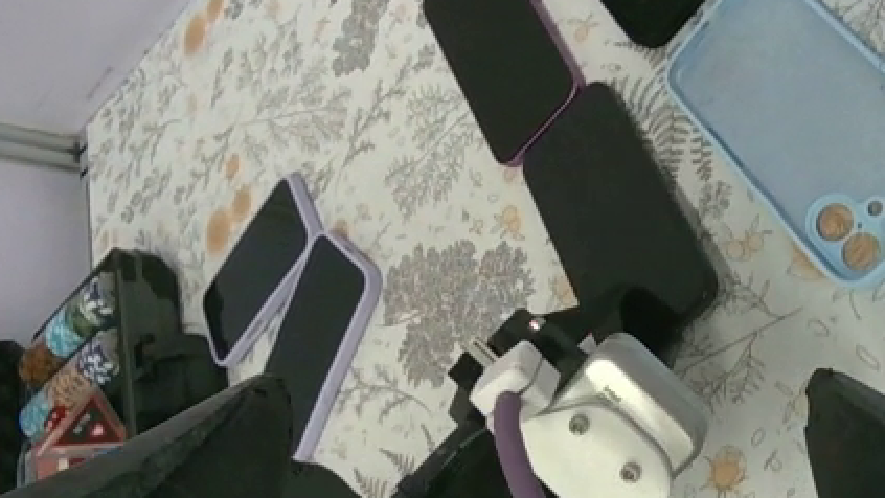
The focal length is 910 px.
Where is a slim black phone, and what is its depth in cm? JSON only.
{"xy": [513, 72], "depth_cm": 51.6}
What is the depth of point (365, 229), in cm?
60.7
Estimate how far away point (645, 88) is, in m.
0.460
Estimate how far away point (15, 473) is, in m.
0.816
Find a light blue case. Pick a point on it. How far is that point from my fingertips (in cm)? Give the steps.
Where the fingertips would meet: pixel (545, 392), depth ≈ 14.9 cm
Light blue case: pixel (817, 118), depth ≈ 39.1 cm
Ahead = object depth - fingertip depth = 39.1 - 14.9 = 24.2 cm
Right of the fingertips ≈ 11.6 cm
Down from the fingertips ≈ -8.8 cm
Total distance = sqrt(ahead^2 + right^2 + down^2) = sqrt(24.2^2 + 11.6^2 + (-8.8)^2) = 28.2 cm
